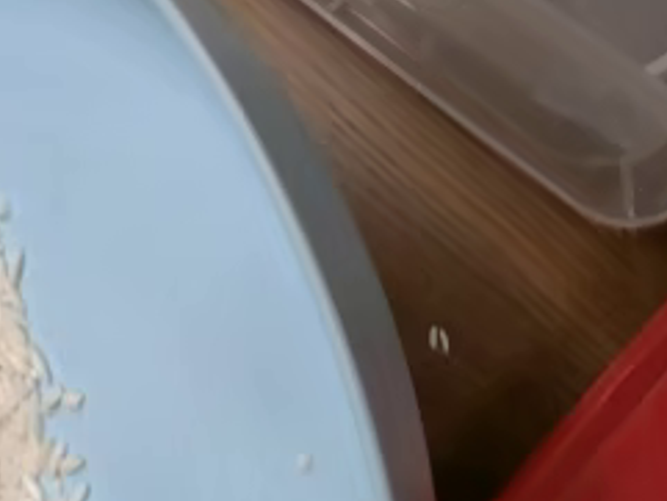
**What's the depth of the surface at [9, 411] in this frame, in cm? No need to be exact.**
The surface at [9, 411] sits about 15 cm away.

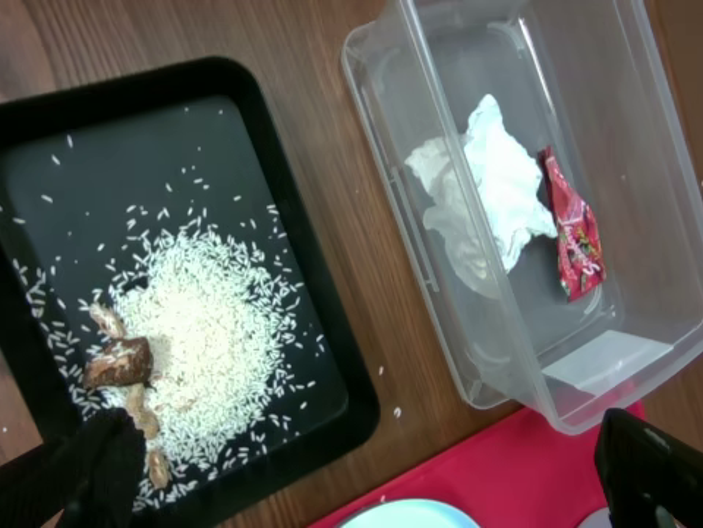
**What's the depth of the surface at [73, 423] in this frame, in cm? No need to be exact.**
The surface at [73, 423] sits about 30 cm away.

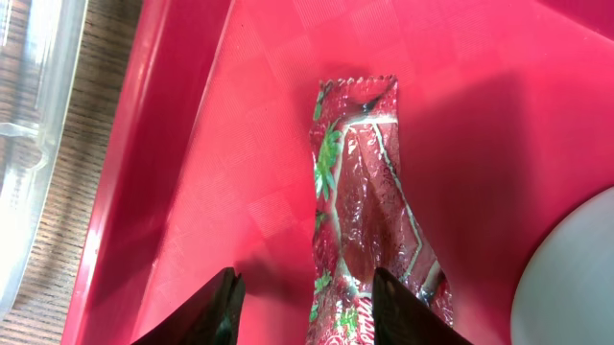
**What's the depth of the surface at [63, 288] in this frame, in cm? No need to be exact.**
The surface at [63, 288] sits about 10 cm away.

